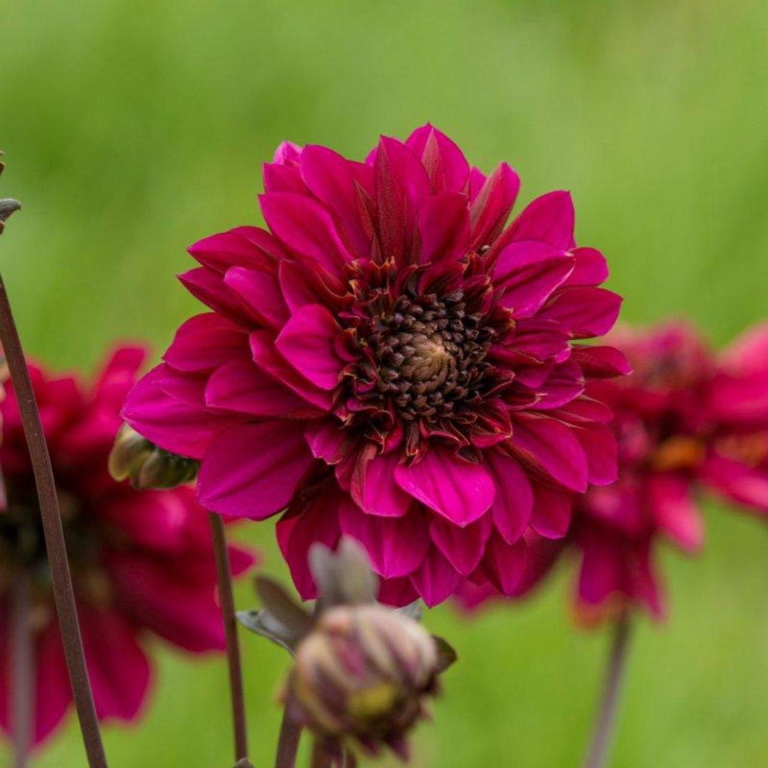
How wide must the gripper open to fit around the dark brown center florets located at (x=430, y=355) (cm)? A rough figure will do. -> 3
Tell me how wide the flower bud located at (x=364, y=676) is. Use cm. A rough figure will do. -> 3
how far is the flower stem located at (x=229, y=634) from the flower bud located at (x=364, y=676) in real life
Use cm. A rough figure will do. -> 9
